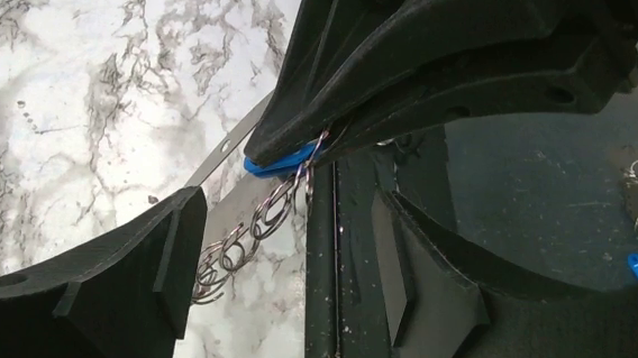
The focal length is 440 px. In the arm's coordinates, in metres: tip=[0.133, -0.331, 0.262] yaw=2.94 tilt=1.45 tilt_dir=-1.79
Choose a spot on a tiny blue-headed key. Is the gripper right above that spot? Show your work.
Tiny blue-headed key: at (283, 167)
Where the gripper would land: (240, 329)
Gap right in the image ≈ 0.000 m
Gap up in the image ≈ 0.020 m
Image right, in the arm's axes = (cos(yaw), sin(yaw)) = (cos(2.94), sin(2.94)) = (-0.980, 0.200)
Image up, in the arm's axes = (-sin(yaw), cos(yaw)) = (-0.200, -0.980)
Move = gap right × image right + gap up × image up = 0.000 × (-0.980, 0.200) + 0.020 × (-0.200, -0.980) = (-0.004, -0.020) m
Goal = tip + move = (0.133, -0.331) + (-0.004, -0.020) = (0.129, -0.351) m
Length of the move = √((-0.004)² + (-0.020)²) = 0.02040 m
Lined up (within 0.02 m)? 0.02040 ≥ 0.02, so no
